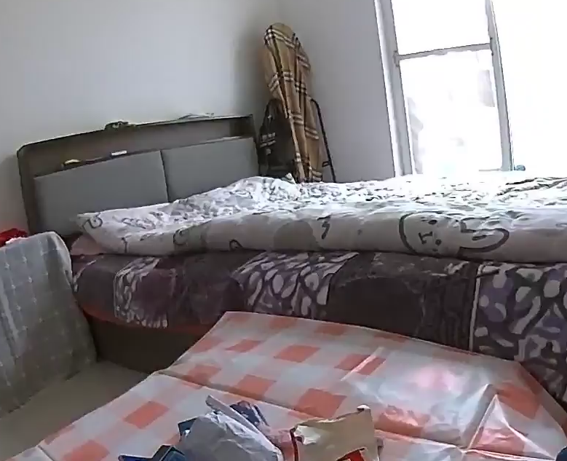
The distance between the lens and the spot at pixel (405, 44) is 279.0 centimeters.
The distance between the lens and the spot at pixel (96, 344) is 156.8 centimeters.
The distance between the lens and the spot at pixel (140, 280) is 125.4 centimeters.
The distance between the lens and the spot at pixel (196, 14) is 265.2 centimeters.
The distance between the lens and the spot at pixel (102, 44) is 216.8 centimeters.
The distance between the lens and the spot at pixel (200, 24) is 266.6 centimeters.
